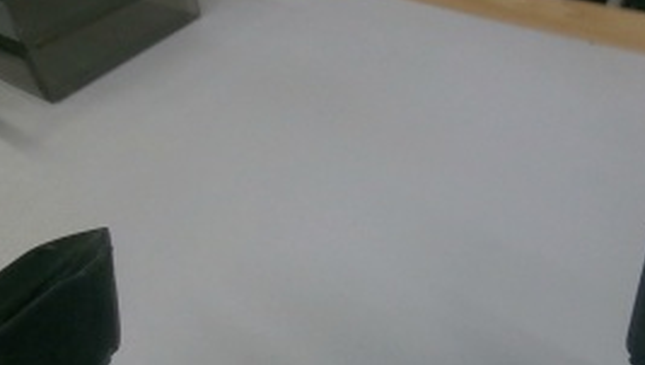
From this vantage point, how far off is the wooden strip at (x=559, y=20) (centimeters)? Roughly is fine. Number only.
37
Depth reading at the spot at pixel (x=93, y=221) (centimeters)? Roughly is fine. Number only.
25
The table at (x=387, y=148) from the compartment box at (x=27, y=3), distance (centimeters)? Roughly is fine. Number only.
22
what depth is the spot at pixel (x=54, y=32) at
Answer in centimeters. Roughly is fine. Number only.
32
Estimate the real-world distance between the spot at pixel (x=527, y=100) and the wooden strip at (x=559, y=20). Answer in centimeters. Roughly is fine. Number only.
11
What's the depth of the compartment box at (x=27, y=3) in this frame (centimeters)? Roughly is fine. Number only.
30
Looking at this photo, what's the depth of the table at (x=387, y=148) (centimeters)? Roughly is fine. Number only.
28
